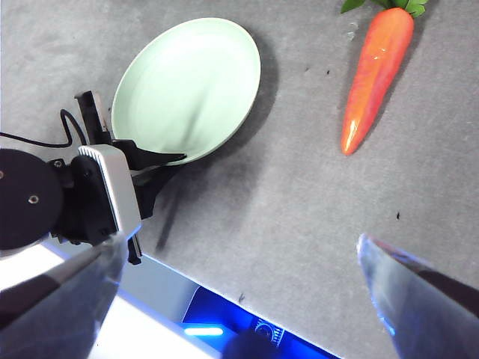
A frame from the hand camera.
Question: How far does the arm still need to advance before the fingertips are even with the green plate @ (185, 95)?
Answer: Approximately 318 millimeters.

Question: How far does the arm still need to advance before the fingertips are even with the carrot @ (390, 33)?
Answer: Approximately 215 millimeters.

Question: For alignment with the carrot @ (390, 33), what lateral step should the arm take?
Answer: Right by 130 millimeters.

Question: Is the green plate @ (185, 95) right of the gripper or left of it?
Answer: Left.

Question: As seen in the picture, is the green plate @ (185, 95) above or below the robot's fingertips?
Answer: Above.

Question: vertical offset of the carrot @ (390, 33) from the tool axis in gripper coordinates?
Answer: Up by 84 millimeters.

